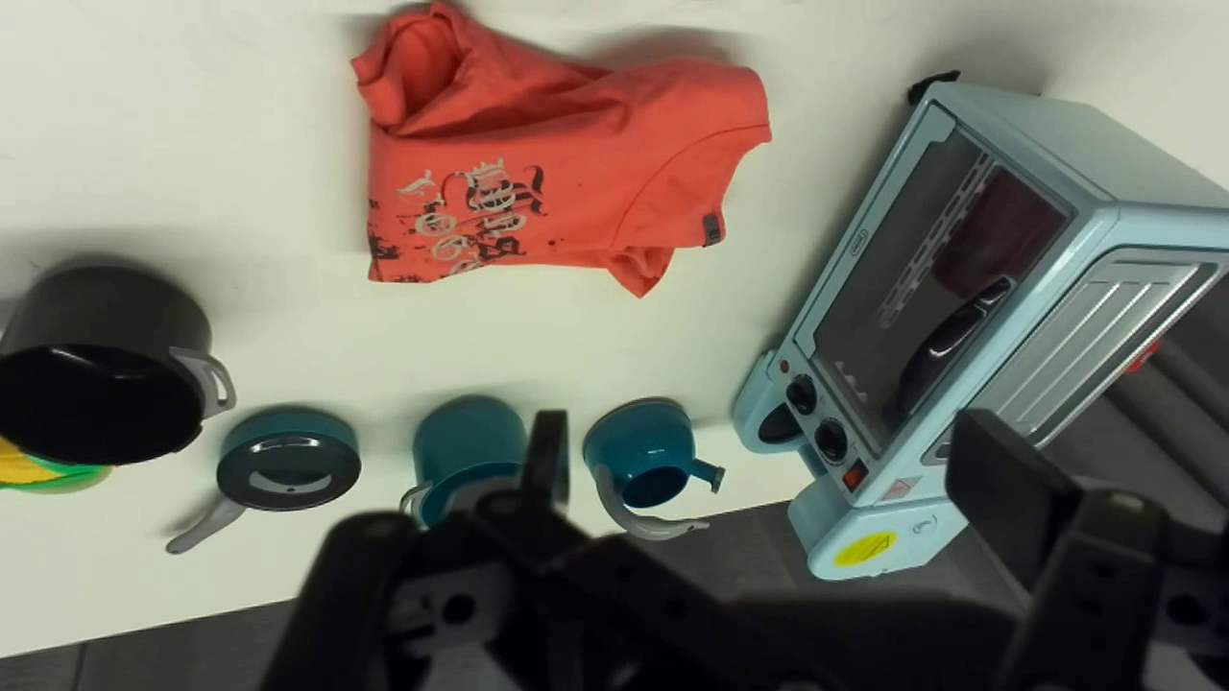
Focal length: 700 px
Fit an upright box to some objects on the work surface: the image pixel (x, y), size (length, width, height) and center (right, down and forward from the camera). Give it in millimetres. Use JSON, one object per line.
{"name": "red t-shirt", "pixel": [486, 148], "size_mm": [264, 180, 52], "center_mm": [-35, -117, 481]}

